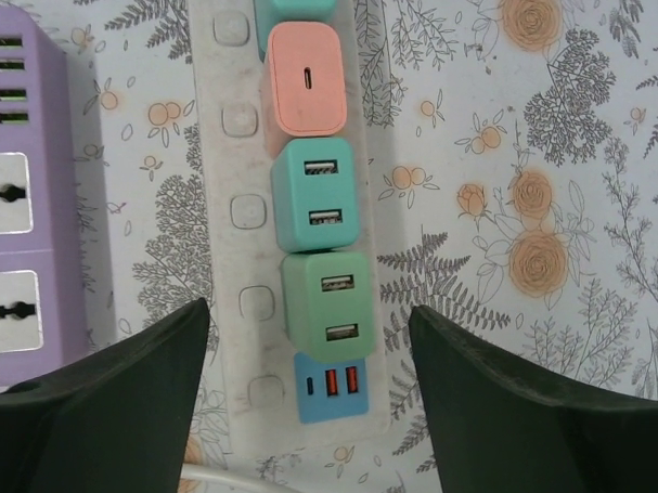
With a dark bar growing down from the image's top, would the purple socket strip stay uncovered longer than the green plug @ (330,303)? No.
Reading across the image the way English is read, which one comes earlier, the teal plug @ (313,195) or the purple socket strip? The purple socket strip.
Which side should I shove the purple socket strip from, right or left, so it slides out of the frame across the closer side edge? Right.
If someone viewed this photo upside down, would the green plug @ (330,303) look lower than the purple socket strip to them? No.
